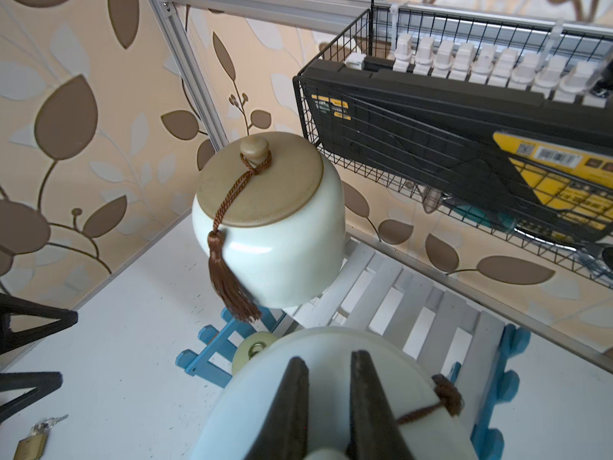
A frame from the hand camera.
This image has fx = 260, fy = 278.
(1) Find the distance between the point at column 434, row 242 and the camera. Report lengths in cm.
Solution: Around 50.0 cm.
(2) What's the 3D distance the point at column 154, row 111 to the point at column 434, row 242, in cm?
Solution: Around 67.7 cm.
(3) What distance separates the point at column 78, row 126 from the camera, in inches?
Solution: Around 20.8 in.
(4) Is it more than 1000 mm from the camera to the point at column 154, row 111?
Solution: Nope.
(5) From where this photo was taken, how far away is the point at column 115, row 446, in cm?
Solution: Around 45.1 cm.
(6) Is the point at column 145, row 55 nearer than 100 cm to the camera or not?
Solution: Yep.
